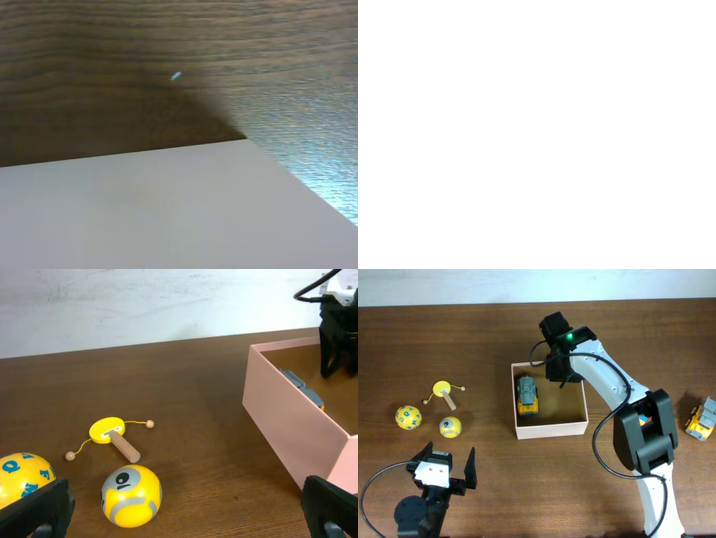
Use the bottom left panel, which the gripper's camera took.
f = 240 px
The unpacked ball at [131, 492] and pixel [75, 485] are 11 centimeters apart.
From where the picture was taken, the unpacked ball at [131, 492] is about 21 centimeters away.
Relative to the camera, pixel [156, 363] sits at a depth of 52 centimeters.
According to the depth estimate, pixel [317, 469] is 24 centimeters from the camera.
